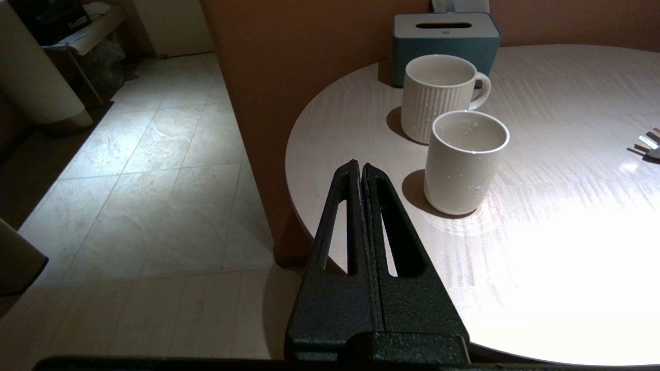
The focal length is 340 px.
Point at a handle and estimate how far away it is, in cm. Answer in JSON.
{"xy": [482, 97], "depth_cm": 50.0}
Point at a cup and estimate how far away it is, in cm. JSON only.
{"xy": [443, 76], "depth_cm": 49.4}
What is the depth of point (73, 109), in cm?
180.9
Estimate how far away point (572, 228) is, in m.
0.372
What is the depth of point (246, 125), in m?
0.838
